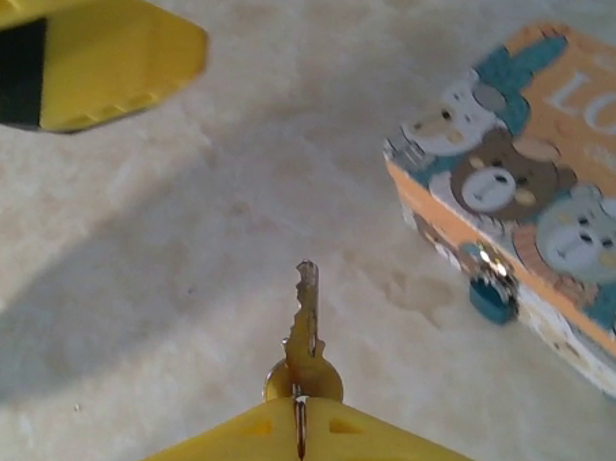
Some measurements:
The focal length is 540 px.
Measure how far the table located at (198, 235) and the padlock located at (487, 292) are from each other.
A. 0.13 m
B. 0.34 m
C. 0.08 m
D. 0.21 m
D.
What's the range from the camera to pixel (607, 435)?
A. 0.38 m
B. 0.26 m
B.
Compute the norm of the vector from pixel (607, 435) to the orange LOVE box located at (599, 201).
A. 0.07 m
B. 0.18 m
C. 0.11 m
C.
